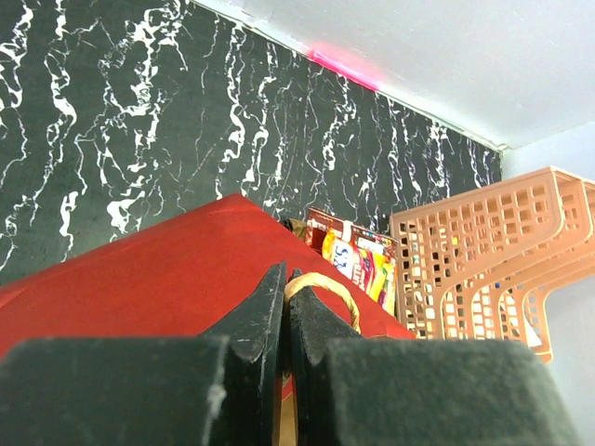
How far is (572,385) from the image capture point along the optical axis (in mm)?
741

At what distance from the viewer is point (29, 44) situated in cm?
41.6

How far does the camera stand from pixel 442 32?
0.61m

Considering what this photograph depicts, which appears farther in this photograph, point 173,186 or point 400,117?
point 400,117

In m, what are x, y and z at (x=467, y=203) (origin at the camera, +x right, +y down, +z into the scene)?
(0.262, -0.034, 0.539)

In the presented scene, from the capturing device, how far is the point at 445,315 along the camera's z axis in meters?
0.61

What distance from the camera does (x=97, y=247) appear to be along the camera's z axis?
1.350 ft

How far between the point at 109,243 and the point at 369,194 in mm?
429

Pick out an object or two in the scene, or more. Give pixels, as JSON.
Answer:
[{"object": "cord handle", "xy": [325, 279]}]

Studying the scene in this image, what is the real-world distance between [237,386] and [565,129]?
42.52 inches

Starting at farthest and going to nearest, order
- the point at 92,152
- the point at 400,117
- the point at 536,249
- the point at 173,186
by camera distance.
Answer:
the point at 400,117 > the point at 536,249 > the point at 173,186 > the point at 92,152

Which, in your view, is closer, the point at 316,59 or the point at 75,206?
the point at 75,206

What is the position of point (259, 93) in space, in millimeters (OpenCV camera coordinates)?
(-49, -208, 573)

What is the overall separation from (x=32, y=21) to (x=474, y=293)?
2.330ft

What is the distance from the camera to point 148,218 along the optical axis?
44.7 cm

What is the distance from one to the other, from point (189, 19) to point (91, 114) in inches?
8.55

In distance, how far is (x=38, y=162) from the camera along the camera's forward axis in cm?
39.7

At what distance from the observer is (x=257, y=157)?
0.55m
